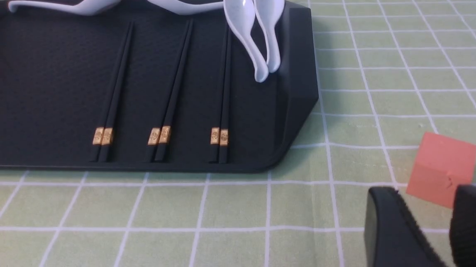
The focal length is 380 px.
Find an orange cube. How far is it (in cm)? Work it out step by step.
Pixel: (442, 167)
Endpoints: (433, 203), (452, 138)
Size in the image = √((452 − 433)² + (203 − 138)²) = 68 px
True size ≈ 5.1 cm
Distance = focal length × true size ÷ size in the image = 380 × 5.1 ÷ 68 = 28.5 cm
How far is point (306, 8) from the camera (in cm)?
45.0
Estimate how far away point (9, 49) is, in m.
0.437
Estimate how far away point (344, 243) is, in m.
0.263
